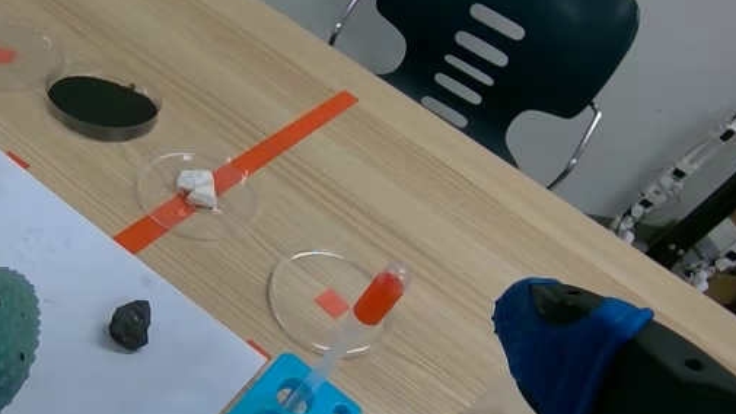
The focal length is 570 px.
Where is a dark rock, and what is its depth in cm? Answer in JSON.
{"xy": [128, 327], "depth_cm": 32.8}
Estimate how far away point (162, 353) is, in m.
0.343
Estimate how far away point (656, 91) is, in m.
1.533
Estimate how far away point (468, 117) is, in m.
1.222
